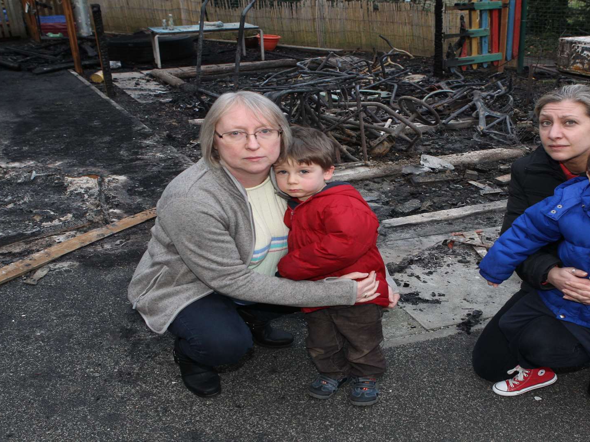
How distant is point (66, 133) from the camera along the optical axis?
7.29 m

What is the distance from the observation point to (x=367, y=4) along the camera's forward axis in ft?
45.1

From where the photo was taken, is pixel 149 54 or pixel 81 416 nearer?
pixel 81 416

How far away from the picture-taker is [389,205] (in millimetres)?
5051

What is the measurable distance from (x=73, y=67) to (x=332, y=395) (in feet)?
37.0

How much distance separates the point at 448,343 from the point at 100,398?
1.66 meters

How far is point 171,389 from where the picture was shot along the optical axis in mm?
2773

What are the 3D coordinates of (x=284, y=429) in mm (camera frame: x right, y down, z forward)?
(-44, 855, 2522)

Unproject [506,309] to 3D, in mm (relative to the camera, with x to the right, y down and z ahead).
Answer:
(966, 405, 2765)

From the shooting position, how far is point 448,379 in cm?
279

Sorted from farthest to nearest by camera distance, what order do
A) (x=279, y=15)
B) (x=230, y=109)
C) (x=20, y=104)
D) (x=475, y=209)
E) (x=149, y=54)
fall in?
(x=279, y=15), (x=149, y=54), (x=20, y=104), (x=475, y=209), (x=230, y=109)

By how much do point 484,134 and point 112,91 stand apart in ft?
19.0

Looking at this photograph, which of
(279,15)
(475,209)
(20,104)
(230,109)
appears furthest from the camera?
(279,15)

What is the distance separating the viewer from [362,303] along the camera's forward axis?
2.55 meters

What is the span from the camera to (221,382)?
9.27 feet

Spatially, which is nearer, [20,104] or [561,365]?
[561,365]

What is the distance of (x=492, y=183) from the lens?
18.3ft

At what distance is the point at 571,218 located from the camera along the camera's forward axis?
2301mm

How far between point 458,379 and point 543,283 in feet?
2.08

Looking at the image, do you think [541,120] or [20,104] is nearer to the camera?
[541,120]

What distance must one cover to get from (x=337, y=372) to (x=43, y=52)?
1330 cm

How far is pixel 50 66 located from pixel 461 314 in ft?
36.0

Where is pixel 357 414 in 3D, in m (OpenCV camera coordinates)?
(0.26, 0.82, 2.59)
